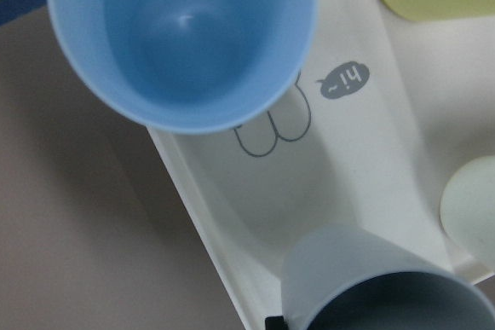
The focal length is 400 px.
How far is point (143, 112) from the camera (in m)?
0.12
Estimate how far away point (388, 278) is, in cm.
22.4
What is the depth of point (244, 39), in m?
0.18
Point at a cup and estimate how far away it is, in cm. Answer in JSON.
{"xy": [185, 63], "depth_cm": 18.9}
